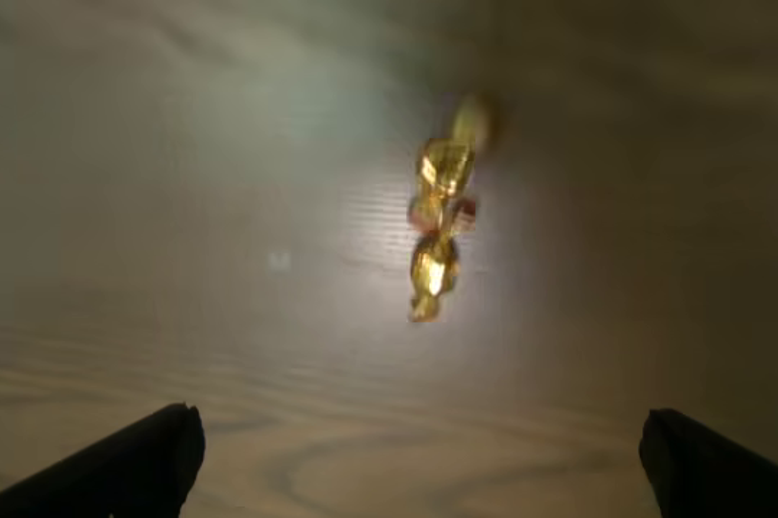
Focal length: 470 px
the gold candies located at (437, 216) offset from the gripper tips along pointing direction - 13.0 cm
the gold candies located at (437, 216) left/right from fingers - right by 0.2 cm
